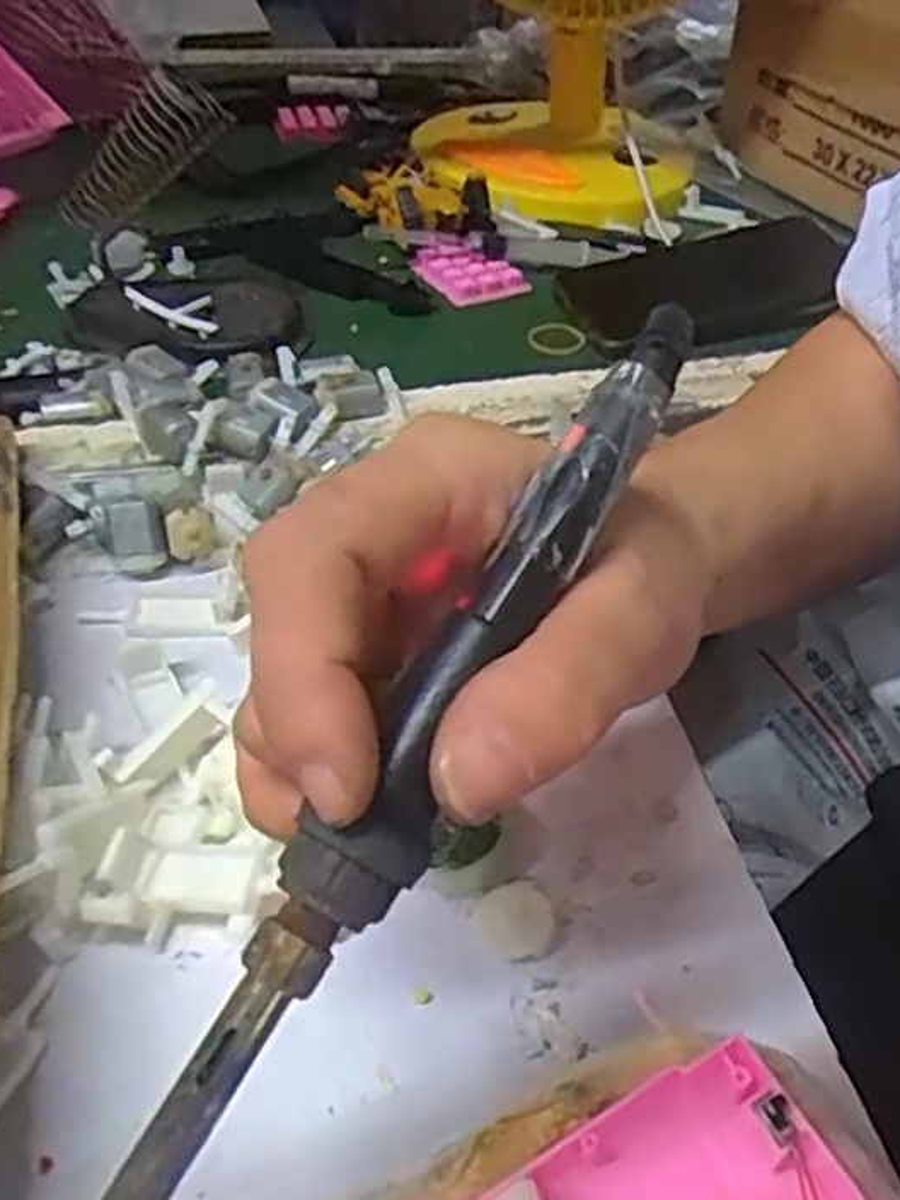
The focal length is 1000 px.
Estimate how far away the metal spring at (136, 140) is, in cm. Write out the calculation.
Edges: (203, 87), (69, 221)
True size ≈ 8.8 cm
Size in pixels = √((203 − 69)² + (221 − 87)²) = 190 px
Depth = focal length × true size / size in pixels = 1000 × 8.8 / 190 = 46.3 cm
